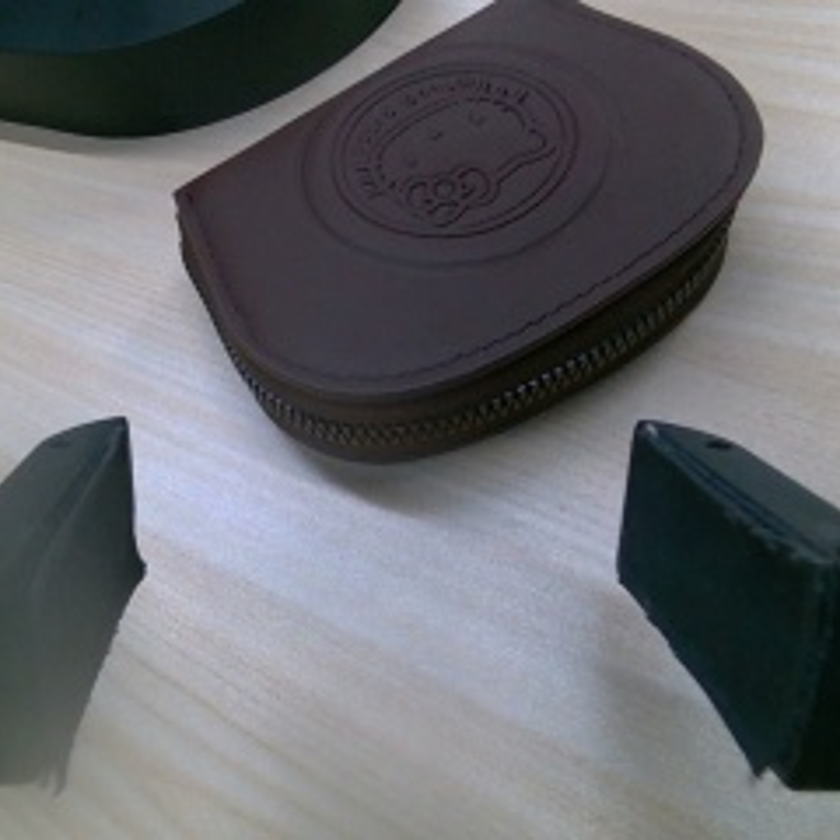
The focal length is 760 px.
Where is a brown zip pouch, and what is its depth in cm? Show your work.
Pixel: (453, 243)
Edge pixels: (242, 369), (733, 79)
Size in the image = sqrt((733 - 242)^2 + (369 - 79)^2) = 570 px
True size ≈ 10.7 cm
Distance from the camera = focal length * true size / size in the image = 760 * 10.7 / 570 = 14.3 cm
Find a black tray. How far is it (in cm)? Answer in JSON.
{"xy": [113, 68], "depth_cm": 20.2}
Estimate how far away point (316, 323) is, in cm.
13.8
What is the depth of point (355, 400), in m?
0.131
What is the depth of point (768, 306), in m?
0.145
